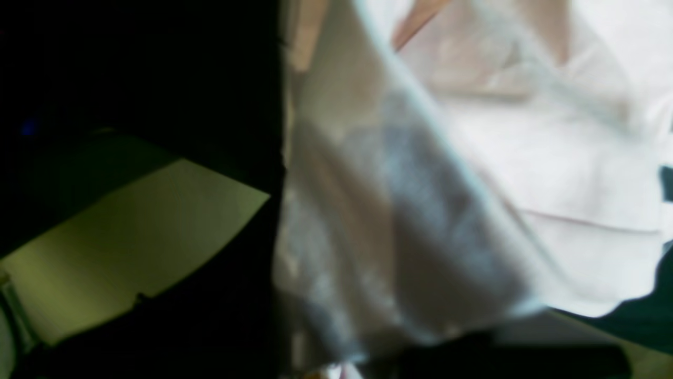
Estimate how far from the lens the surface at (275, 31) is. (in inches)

6.8 in.

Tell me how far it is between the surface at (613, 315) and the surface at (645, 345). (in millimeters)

46 mm.

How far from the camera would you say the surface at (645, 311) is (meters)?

0.212 m.

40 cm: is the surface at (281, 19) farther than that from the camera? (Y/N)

N.

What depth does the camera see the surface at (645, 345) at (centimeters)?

22.6 cm.

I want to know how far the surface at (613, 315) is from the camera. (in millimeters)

218 mm.

